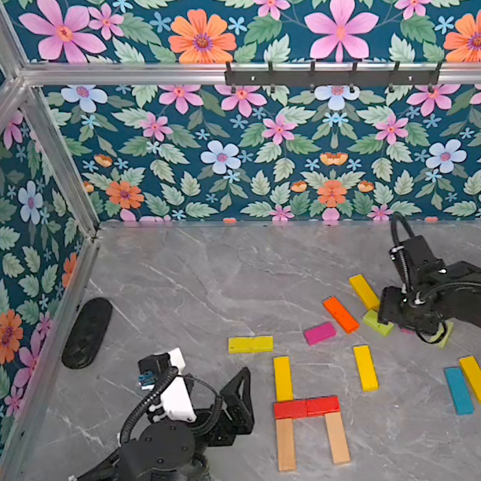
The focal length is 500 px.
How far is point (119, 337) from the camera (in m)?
1.030
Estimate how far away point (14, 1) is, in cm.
86.0
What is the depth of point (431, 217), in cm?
125.6
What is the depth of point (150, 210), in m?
1.239
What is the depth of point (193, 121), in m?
1.050
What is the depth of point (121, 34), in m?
0.906
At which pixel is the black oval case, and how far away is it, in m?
(89, 329), 1.006 m
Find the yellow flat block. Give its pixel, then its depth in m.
(264, 344), 1.010 m
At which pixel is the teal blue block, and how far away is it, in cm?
(463, 401), 94.0 cm
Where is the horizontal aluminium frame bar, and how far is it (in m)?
(29, 73), 0.951 m
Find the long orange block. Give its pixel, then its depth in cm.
(331, 304), 107.4 cm
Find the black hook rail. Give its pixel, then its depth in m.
(355, 77), 0.938 m
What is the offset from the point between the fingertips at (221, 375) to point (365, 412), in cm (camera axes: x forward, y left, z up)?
21.1, -22.9, -11.2
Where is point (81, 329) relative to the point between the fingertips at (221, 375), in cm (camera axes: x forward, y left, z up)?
29.9, 33.4, 3.2
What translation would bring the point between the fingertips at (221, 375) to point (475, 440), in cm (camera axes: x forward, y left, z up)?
17.6, -42.1, -15.2
